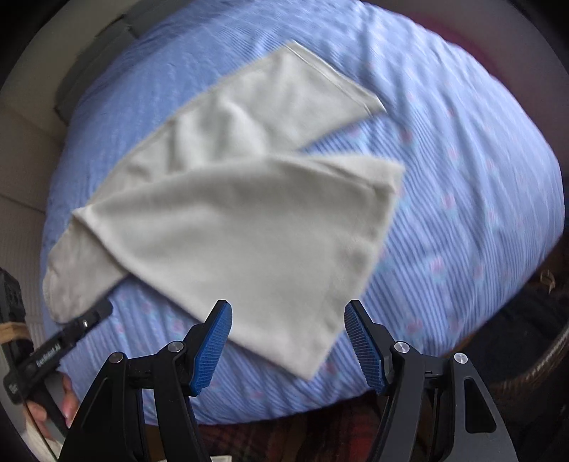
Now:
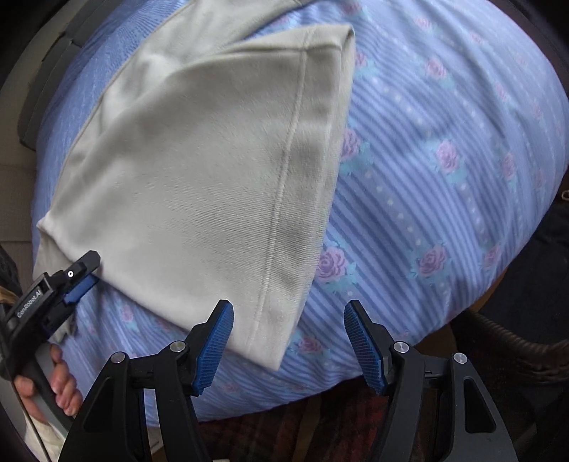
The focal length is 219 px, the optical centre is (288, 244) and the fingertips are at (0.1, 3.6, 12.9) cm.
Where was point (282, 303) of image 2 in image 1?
[324, 338]
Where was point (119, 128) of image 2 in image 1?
[211, 178]
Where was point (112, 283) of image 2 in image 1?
[176, 300]
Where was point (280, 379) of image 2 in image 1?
[300, 391]
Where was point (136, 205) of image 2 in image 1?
[217, 250]
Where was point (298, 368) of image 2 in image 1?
[315, 384]
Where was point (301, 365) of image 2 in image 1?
[317, 382]
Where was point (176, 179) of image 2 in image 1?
[261, 244]
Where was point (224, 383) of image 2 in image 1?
[254, 390]
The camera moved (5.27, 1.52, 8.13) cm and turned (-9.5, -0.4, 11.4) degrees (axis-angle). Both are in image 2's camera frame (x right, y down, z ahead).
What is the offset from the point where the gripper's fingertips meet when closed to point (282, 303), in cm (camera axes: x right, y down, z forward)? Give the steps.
Same point in image 1: (324, 338)
Lens distortion: too large to triangulate
Depth ≈ 11.9 cm
Right of the camera = (x - centre x) * depth / focal length = (282 - 288) * 11.9 / 219 = -0.3 cm
Down from the camera = (y - centre y) * depth / focal length = (303 - 244) * 11.9 / 219 = 3.2 cm
From the fingertips = (right, down, depth) - fingertips = (-0.3, 3.2, 11.9) - (0.1, 3.6, 12.9) = (-0.4, -0.4, -1.0) cm
Between the fingers? yes
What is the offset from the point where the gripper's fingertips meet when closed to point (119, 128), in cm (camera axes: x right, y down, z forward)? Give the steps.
Same point in image 1: (211, 178)
Lens distortion: too large to triangulate
Depth ≈ 16.3 cm
Right of the camera ≈ -18.7 cm
Down from the camera ≈ -12.9 cm
From the fingertips = (right, down, depth) - fingertips = (-18.7, -12.9, 16.3) - (0.1, 3.6, 12.9) = (-18.8, -16.5, 3.4) cm
Between the fingers? no
